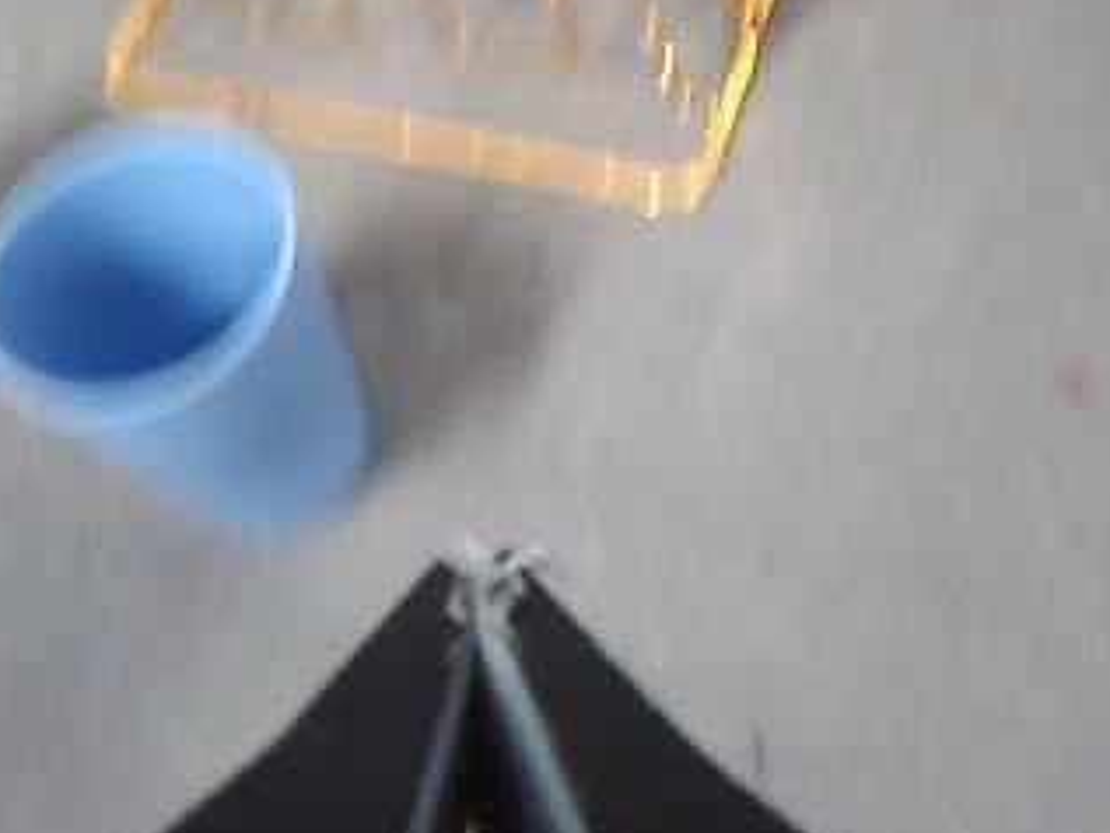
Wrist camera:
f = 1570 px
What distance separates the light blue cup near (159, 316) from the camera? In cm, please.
45.1
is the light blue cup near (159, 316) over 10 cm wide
no
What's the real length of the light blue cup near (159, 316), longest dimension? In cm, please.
11.0
